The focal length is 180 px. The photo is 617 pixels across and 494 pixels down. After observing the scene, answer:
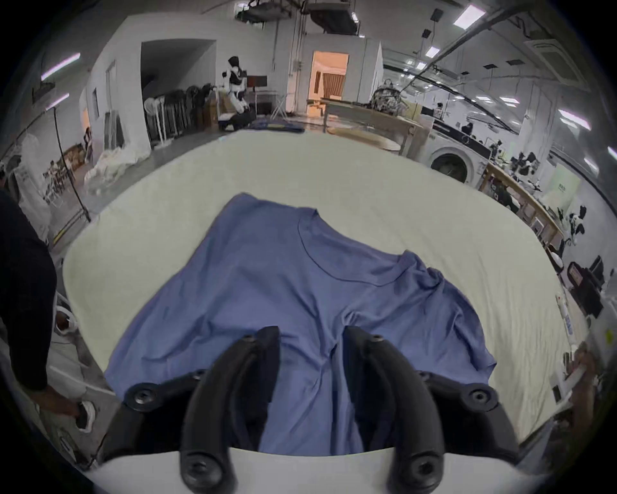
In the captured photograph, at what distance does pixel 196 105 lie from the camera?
2737mm

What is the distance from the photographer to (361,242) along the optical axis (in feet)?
0.99

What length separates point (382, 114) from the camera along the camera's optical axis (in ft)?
3.62

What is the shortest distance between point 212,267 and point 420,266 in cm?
32.6

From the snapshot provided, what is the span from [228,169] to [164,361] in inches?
17.61

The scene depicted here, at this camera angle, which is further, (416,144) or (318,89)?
(318,89)

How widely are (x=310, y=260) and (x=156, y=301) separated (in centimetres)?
22.9

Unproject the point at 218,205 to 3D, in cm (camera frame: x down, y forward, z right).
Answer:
(-8.4, 32.8, -17.9)

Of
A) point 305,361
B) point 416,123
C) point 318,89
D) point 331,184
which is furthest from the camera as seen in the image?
point 318,89

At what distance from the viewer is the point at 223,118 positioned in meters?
2.63

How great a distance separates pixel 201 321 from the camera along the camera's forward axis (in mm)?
185

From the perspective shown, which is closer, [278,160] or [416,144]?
[278,160]

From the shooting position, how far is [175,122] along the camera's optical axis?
2679mm

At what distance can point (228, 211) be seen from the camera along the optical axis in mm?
294

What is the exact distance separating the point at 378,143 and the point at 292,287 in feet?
5.47

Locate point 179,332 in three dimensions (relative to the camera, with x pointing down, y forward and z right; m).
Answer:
(0.100, 0.166, -0.152)

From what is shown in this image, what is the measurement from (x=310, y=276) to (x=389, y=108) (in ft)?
5.31

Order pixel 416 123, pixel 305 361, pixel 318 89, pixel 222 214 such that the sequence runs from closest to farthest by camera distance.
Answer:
pixel 305 361 → pixel 222 214 → pixel 416 123 → pixel 318 89

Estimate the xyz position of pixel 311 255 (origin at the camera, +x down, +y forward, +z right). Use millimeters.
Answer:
(13, 276, 4)

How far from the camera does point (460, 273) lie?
0.29m

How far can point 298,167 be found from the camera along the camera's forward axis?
0.48m

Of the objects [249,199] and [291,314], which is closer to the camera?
[291,314]

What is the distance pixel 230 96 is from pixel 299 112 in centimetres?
331.2
